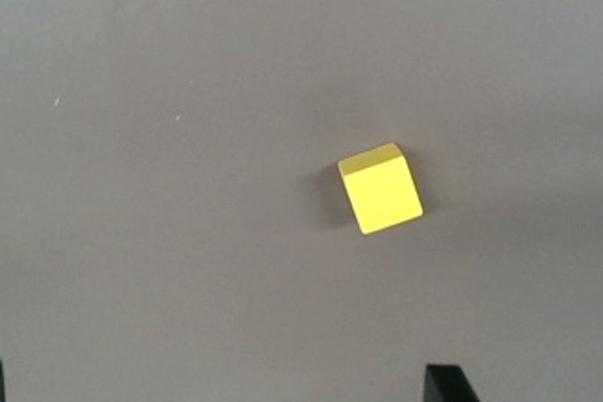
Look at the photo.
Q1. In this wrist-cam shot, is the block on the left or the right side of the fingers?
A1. The block is positioned to the gripper's right.

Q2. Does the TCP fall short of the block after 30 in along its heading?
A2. no

